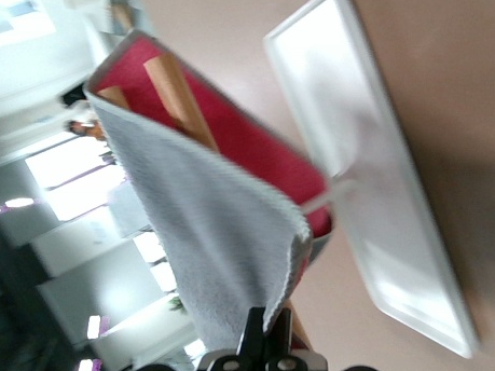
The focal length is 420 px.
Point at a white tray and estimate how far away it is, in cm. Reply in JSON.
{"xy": [319, 53], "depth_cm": 25.6}
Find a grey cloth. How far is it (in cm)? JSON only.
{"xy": [235, 238], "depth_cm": 18.1}
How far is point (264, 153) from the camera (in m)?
0.251
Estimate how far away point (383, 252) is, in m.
0.307
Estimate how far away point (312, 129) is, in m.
0.312
